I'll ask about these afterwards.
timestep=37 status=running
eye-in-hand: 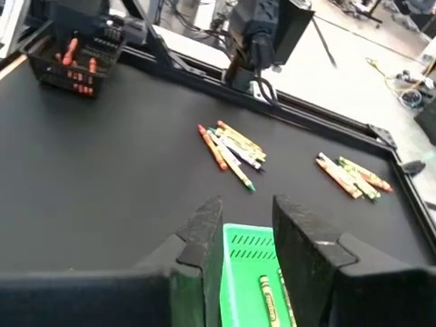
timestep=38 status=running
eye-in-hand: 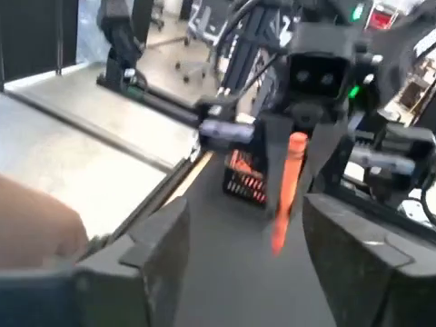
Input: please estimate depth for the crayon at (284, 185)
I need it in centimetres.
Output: 17.8cm
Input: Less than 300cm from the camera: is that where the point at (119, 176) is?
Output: Yes
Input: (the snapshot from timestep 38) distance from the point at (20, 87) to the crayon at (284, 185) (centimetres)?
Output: 237.2cm
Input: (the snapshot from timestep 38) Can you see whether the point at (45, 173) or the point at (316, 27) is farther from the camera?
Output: The point at (45, 173)
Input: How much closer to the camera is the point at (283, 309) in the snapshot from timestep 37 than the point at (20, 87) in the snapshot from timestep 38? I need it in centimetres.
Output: 169.3cm
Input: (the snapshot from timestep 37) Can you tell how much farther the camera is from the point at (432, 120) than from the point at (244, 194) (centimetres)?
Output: 255.3cm
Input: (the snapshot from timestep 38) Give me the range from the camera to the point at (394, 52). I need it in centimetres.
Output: 30.6cm
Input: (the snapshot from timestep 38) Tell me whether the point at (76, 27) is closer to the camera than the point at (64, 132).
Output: No
